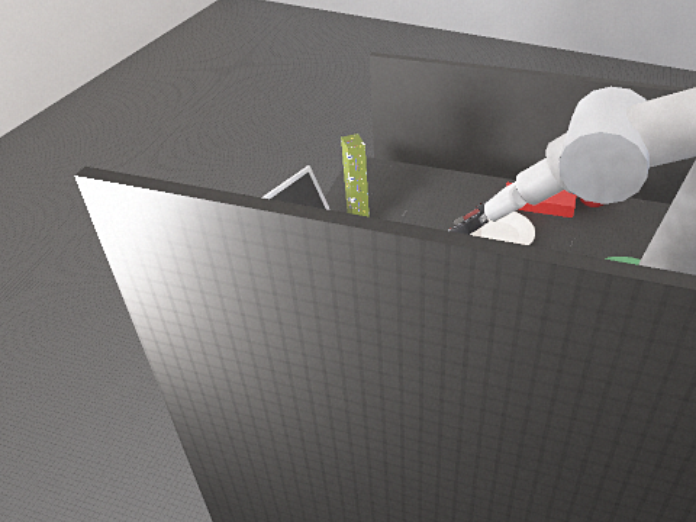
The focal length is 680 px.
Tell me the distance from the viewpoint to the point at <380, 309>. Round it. approximately 78 cm
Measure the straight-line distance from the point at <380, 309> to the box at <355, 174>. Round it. approximately 66 cm
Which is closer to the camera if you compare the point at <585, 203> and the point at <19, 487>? the point at <585, 203>
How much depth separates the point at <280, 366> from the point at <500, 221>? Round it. approximately 56 cm
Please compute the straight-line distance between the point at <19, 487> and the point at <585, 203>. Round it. approximately 182 cm
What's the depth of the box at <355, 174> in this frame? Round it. approximately 139 cm
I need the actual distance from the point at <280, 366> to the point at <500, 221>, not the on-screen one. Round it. approximately 74 cm
